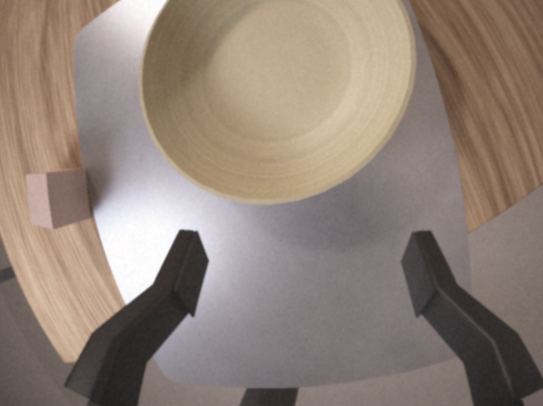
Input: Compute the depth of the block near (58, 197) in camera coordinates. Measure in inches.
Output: 6.9 inches
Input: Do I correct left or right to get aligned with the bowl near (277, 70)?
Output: left
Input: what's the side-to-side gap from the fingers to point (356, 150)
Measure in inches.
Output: right 1.1 inches
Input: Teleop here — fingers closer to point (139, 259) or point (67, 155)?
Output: point (139, 259)
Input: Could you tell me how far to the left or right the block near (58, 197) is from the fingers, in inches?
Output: left 8.8 inches
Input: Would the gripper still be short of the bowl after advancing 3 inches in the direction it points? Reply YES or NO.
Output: YES
